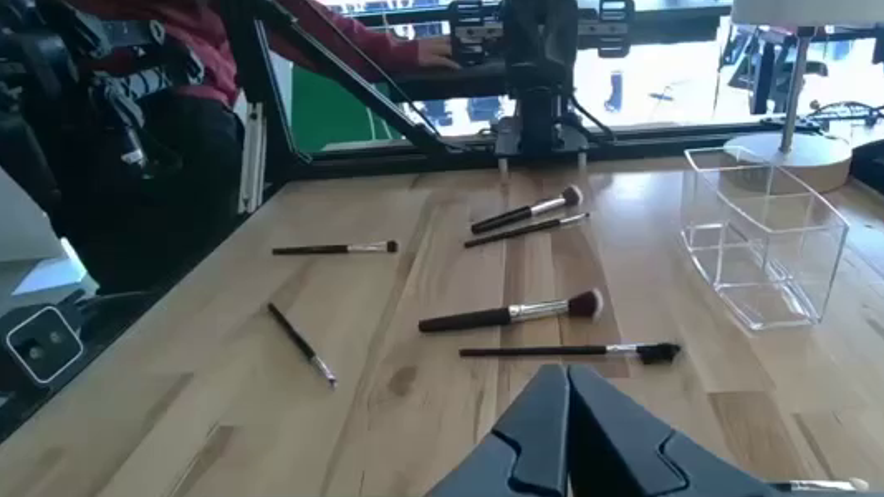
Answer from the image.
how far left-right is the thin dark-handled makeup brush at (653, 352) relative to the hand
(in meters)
Right by 0.079 m
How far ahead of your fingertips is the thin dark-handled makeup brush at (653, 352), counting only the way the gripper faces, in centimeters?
~23.3 cm
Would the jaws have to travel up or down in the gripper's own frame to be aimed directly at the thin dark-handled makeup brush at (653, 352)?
Down
